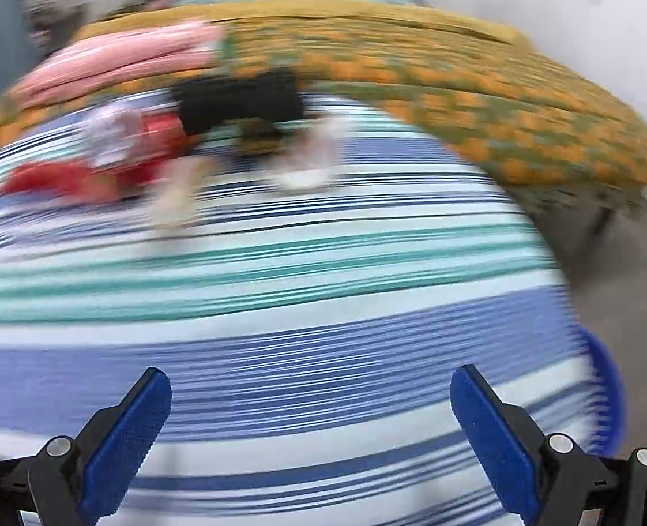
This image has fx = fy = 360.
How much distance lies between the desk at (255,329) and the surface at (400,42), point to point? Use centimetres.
80.2 centimeters

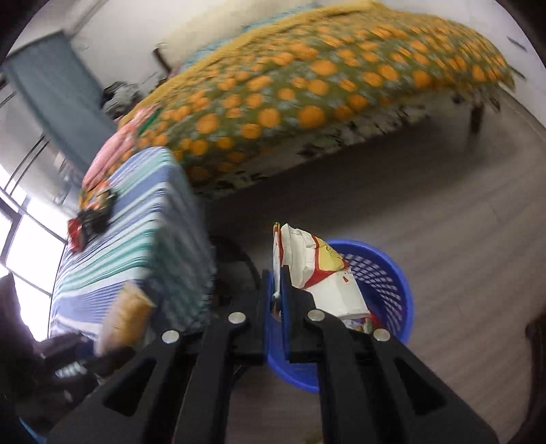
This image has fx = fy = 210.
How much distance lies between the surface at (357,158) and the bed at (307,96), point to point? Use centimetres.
43.8 centimeters

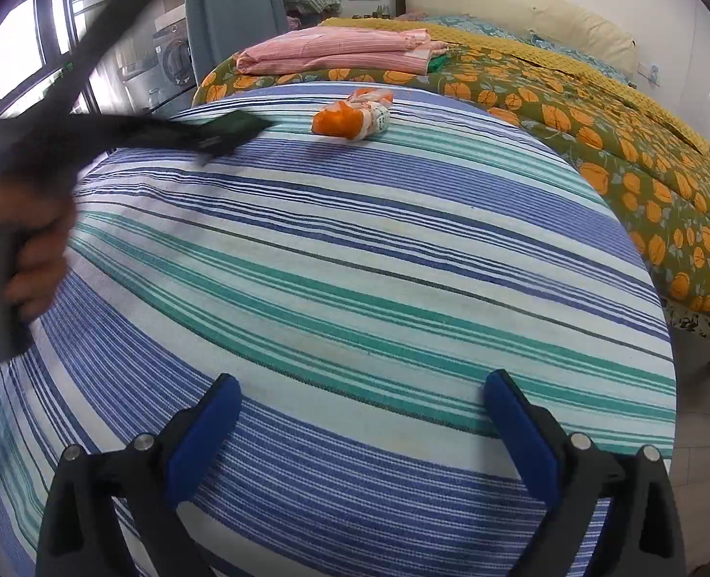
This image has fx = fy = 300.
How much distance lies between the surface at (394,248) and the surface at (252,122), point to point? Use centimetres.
15.2 centimeters

